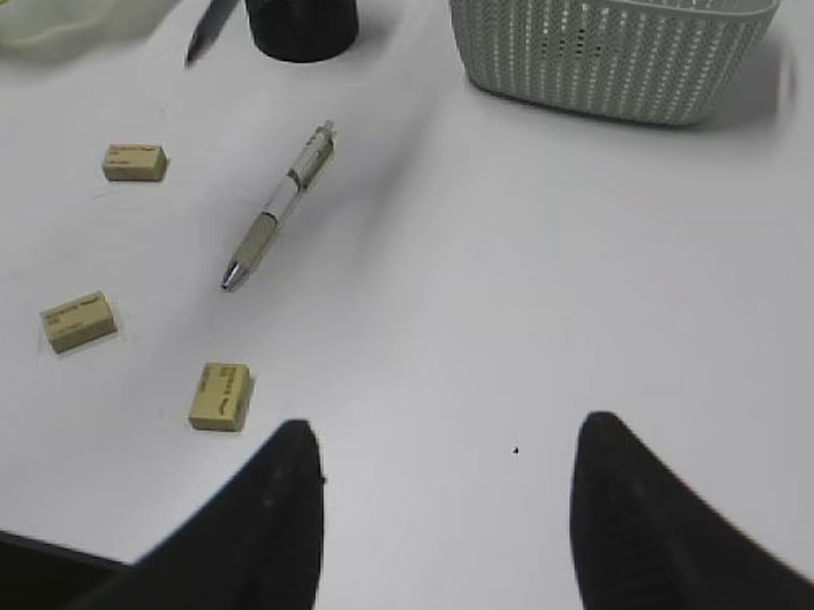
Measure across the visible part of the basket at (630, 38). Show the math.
Physical size ≈ 17.5 cm
Edge pixels: (457, 40), (758, 40)
Size in the image = 758 - 457 = 301 px
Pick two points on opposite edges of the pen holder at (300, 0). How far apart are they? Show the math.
Physical size ≈ 7.1 cm
Edge pixels: (248, 9), (356, 9)
Size in the image = 356 - 248 = 108 px
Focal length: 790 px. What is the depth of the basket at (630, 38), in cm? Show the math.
Depth = focal length × physical size / size in the image = 790 × 17.5 / 301 = 45.9 cm
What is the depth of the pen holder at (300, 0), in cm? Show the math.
Depth = focal length × physical size / size in the image = 790 × 7.1 / 108 = 51.9 cm
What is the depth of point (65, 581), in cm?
32.4
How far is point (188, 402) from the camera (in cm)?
37.4
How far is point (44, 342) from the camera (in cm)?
39.4
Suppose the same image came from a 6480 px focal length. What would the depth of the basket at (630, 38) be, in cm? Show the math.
Depth = focal length × physical size / size in the image = 6480 × 17.5 / 301 = 376.7 cm
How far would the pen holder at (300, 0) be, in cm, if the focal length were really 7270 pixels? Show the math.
Depth = focal length × physical size / size in the image = 7270 × 7.1 / 108 = 477.9 cm
